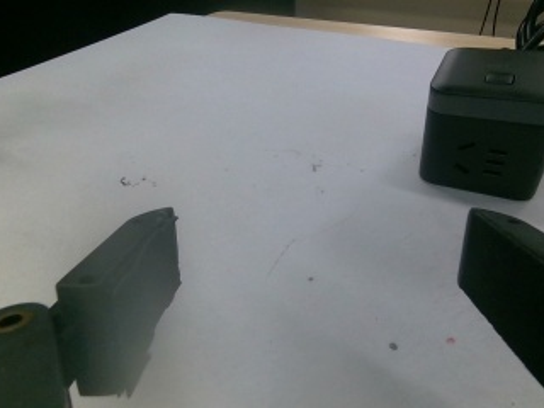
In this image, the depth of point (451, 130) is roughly 18.1 cm.
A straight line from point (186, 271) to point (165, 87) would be 25.1 cm long.
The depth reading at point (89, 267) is 7.3 cm.
